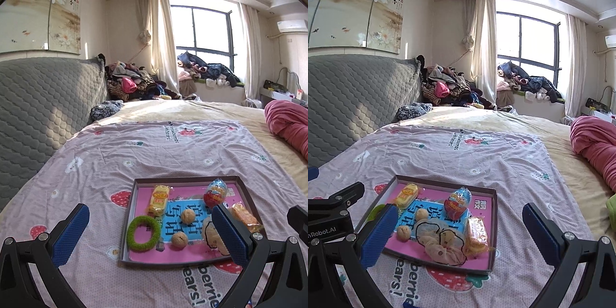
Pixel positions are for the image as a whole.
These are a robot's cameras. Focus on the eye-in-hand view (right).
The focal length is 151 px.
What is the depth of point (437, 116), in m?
1.195
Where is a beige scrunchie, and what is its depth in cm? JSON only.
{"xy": [443, 244], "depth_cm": 24.9}
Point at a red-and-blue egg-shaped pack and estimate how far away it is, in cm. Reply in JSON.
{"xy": [457, 202], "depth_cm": 33.3}
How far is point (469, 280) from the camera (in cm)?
21.4
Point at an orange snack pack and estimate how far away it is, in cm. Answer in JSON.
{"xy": [477, 232], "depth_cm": 27.6}
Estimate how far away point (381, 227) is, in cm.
8.2
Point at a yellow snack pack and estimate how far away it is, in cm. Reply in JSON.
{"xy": [406, 195], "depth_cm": 36.9}
